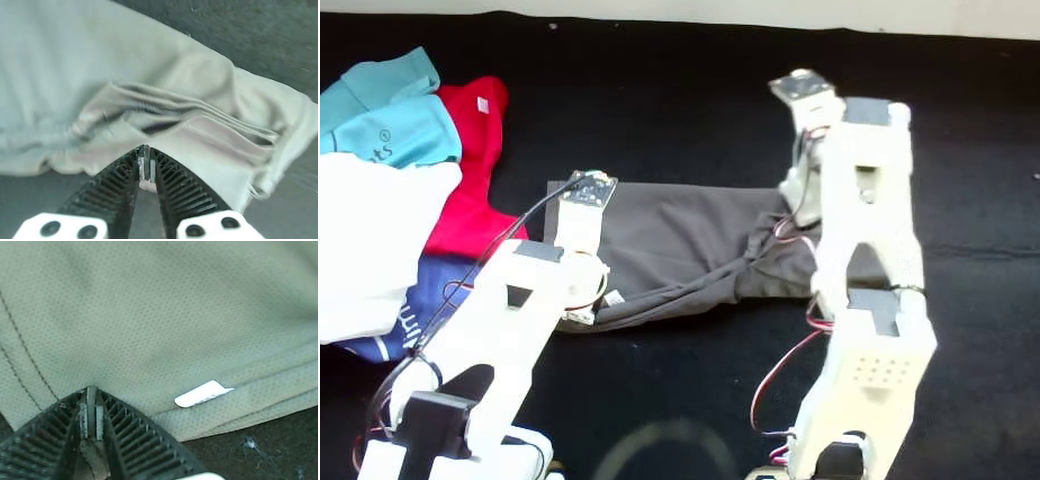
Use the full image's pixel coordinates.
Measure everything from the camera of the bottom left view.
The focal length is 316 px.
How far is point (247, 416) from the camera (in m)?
0.15
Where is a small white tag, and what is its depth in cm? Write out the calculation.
Pixel: (201, 392)
Edge pixels: (176, 404), (221, 385)
Size in the image = √((221 - 176)² + (404 - 385)²) = 49 px
Physical size ≈ 2.3 cm
Depth = focal length × physical size / size in the image = 316 × 2.3 / 49 = 14.8 cm
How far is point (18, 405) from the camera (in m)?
0.14
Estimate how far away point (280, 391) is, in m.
0.15
